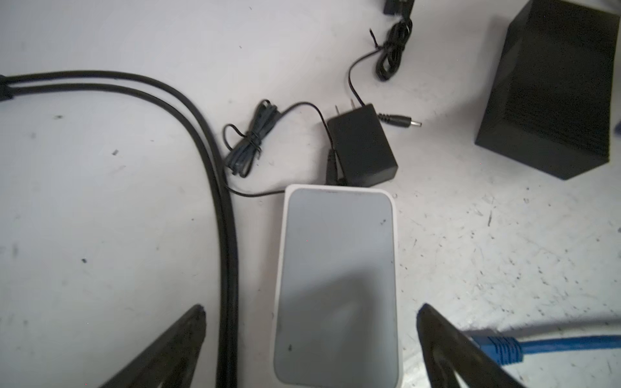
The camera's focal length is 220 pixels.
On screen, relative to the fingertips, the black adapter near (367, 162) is higher.
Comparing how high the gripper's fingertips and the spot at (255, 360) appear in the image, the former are higher.
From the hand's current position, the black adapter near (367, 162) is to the right.
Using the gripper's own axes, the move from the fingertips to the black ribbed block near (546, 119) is 6.5 inches to the right, 2.4 inches up and 3.5 inches forward.
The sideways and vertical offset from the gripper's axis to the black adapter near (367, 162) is 1.6 inches to the right and 1.5 inches up.
